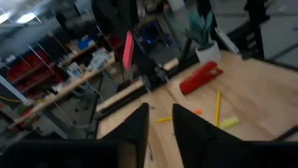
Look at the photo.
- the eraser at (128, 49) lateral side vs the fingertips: left
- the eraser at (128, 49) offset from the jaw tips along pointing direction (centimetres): 10.8
